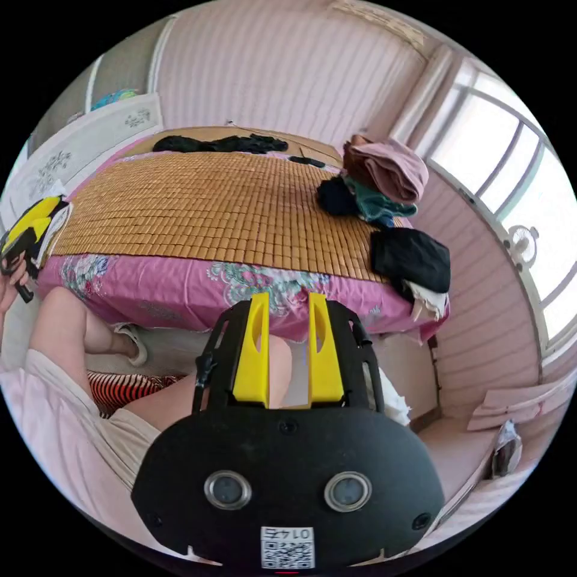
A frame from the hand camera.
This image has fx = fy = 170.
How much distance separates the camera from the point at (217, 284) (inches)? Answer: That's 14.5 in.
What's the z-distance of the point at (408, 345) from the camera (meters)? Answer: That's 1.182 m.
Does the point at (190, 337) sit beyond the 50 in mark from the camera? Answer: No
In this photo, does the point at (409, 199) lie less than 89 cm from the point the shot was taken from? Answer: Yes
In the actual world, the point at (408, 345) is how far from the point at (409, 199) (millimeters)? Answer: Somewhere around 1251 mm.
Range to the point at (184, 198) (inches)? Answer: Maybe 18.9 in.
